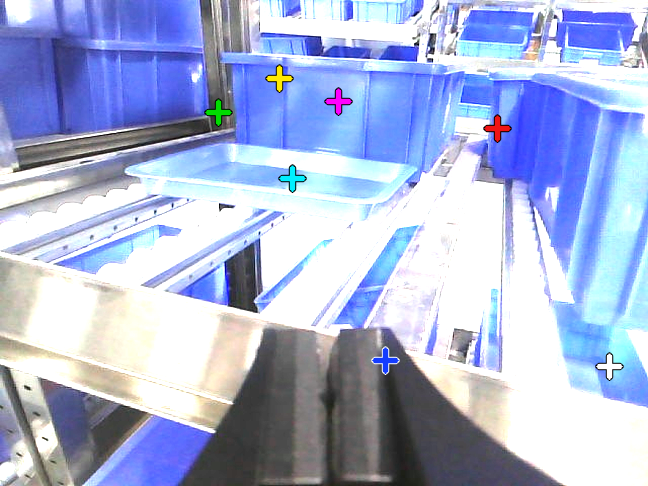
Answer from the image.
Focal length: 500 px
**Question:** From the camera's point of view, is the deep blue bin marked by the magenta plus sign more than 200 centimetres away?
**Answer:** no

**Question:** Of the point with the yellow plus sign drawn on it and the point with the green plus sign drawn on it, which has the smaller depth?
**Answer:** the point with the yellow plus sign drawn on it

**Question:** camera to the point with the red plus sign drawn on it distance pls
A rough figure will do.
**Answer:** 80 centimetres

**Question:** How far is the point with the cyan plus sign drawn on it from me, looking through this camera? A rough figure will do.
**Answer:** 74 centimetres

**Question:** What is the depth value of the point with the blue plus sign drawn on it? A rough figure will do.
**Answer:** 10 centimetres

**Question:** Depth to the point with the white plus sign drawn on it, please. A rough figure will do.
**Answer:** 107 centimetres

